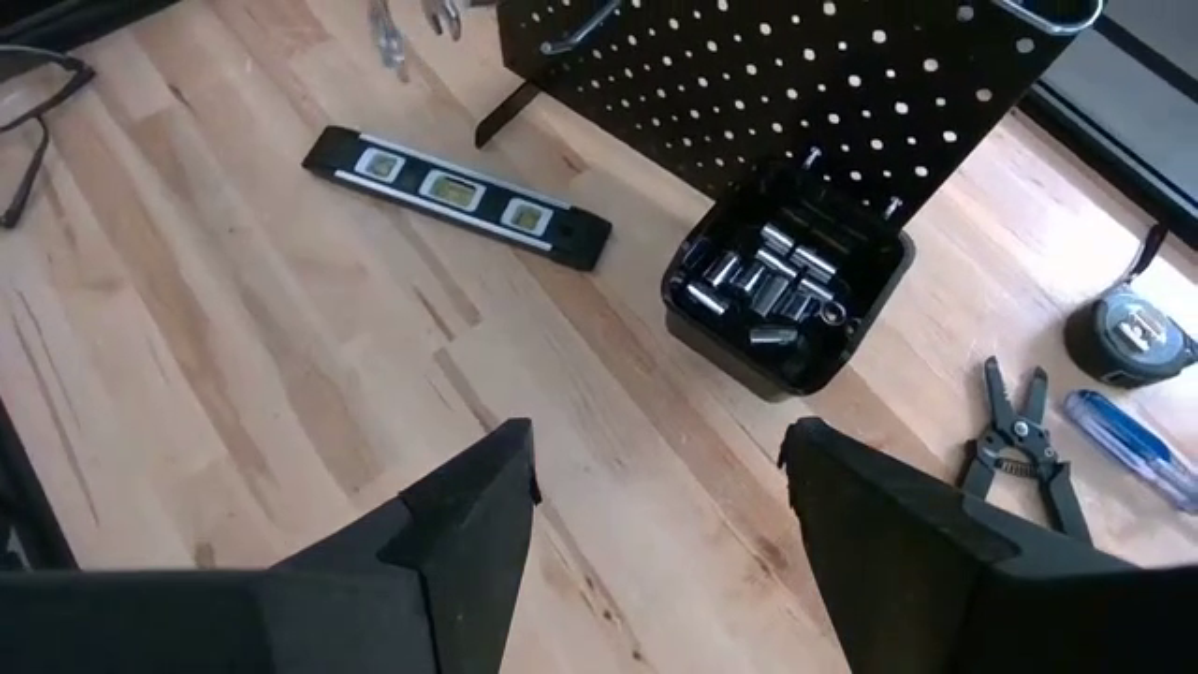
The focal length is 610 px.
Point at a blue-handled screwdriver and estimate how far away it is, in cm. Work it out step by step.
Position in the image: (1137, 446)
Edges: (1123, 465), (1152, 429)
Apparent span = sqrt((1152 - 1123)**2 + (465 - 429)**2) = 46 px
Actual span ~ 3.0 cm
Distance = focal length * actual span / apparent span = 610 * 3.0 / 46 = 39.8 cm
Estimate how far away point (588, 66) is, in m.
0.411
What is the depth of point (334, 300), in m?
0.412
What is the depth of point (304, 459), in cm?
37.5
